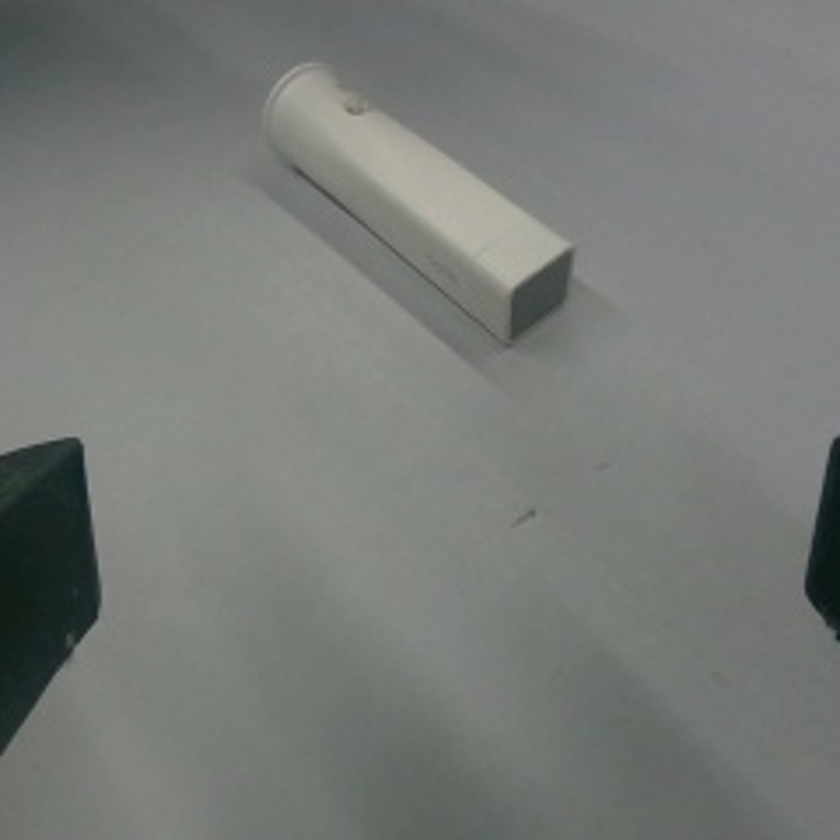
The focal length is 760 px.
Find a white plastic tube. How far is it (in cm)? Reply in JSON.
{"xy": [474, 243], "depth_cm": 15.9}
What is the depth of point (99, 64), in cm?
25.6
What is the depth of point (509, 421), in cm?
15.9
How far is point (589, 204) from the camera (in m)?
0.19
